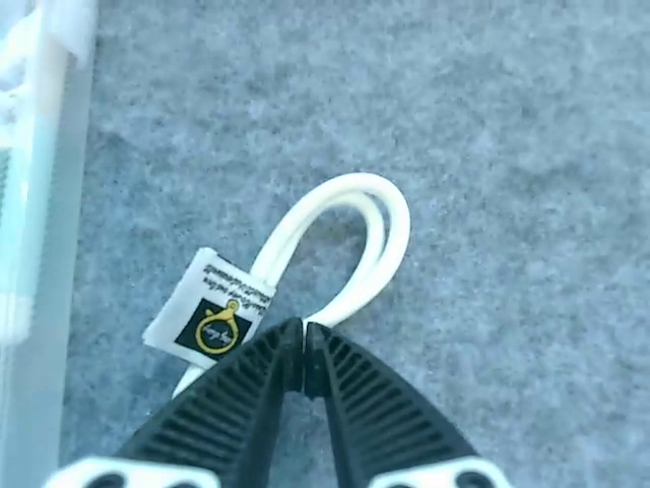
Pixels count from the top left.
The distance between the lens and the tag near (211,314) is 12 centimetres.
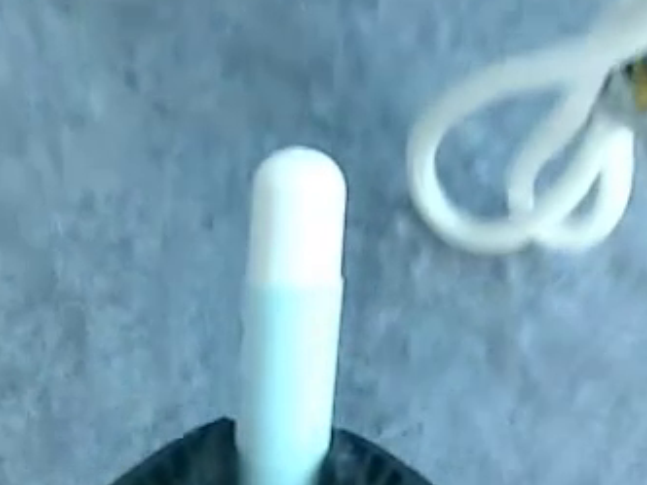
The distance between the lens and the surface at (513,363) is 18 centimetres.
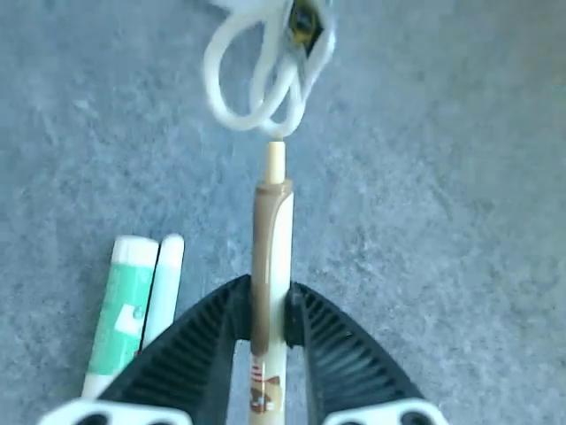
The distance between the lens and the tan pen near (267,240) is 12 centimetres.
